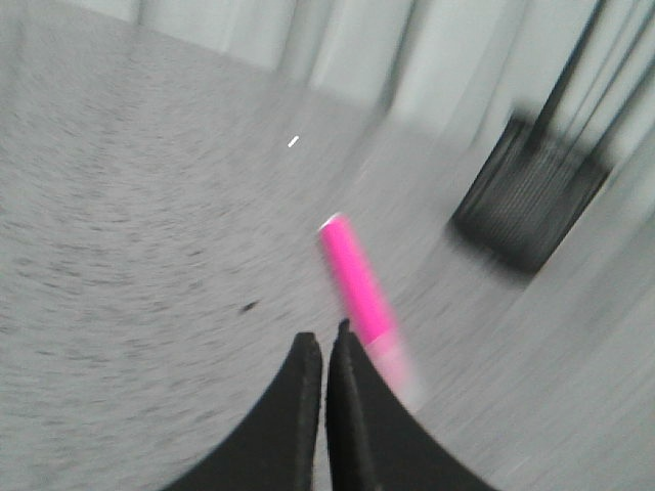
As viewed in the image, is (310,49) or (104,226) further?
(310,49)

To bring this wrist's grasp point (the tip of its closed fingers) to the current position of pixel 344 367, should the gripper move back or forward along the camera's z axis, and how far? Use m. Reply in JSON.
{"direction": "back", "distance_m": 0.022}

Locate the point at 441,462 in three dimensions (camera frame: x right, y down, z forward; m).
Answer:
(0.015, 0.031, 0.067)

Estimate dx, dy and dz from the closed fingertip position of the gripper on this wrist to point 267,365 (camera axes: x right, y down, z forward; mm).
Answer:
(-24, 24, 90)

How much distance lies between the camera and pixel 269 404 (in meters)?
0.081

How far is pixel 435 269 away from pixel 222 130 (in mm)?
194

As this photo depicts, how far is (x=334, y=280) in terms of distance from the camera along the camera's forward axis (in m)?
0.279

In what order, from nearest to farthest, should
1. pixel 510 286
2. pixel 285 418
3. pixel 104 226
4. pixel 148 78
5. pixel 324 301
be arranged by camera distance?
pixel 285 418 < pixel 104 226 < pixel 324 301 < pixel 510 286 < pixel 148 78

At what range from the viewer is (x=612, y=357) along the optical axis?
33.9 cm

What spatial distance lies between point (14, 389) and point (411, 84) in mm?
560

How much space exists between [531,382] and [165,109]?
0.311 metres

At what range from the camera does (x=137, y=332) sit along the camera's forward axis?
19.3 centimetres

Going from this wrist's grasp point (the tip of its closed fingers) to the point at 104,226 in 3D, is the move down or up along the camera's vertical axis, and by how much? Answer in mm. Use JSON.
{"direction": "up", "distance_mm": 32}

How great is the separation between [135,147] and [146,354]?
6.68 inches

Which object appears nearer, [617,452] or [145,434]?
[145,434]

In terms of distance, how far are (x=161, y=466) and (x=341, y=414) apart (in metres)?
0.093

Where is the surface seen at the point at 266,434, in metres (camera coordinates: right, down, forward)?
(-0.009, 0.030, 0.073)

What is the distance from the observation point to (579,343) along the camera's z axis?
1.104ft

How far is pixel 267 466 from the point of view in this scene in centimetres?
6.4

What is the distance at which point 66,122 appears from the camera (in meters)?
0.311

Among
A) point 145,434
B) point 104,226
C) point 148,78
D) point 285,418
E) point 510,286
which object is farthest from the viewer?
point 148,78

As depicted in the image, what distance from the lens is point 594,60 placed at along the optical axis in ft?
2.197

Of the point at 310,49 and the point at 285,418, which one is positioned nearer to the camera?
the point at 285,418

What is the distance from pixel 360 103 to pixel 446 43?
12.2cm

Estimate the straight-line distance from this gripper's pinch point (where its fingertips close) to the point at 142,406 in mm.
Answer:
85

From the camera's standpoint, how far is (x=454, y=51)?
1.989 ft

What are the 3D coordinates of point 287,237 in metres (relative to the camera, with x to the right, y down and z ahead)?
(-0.024, 0.007, 0.298)
